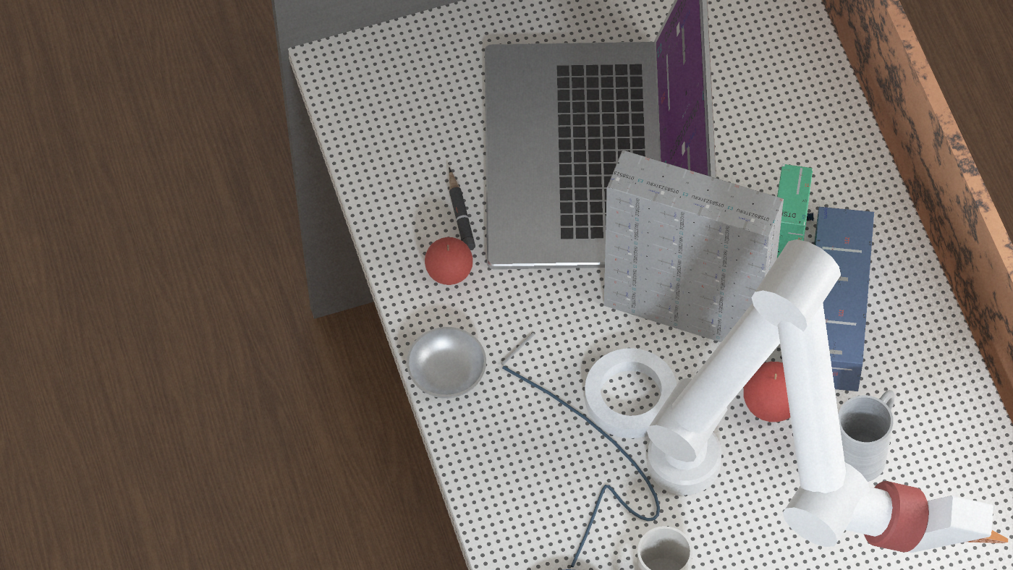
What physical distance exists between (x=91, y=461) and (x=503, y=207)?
95.9cm

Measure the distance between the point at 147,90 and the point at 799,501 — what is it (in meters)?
1.90

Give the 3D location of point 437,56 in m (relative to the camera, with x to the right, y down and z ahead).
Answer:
(-0.091, -0.300, 4.484)

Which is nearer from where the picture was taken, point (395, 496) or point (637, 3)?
point (637, 3)

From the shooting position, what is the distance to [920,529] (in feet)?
12.39

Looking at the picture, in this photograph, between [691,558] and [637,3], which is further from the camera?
[637,3]

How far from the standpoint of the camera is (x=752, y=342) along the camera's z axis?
3.77 m

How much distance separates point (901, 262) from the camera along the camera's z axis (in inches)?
170.07

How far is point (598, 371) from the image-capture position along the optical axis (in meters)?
4.22

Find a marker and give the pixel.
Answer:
(460, 212)

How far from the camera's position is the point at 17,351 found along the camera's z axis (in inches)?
200.76

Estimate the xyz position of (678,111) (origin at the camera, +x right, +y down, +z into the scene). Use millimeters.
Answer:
(218, -219, 4317)

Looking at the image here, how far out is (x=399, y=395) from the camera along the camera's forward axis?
16.584ft

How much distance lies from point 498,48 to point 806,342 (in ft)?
3.11

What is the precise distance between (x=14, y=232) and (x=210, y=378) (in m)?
0.40

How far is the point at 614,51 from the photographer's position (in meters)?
4.47

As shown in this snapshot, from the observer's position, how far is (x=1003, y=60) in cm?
533.6

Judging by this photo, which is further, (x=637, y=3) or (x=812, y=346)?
(x=637, y=3)
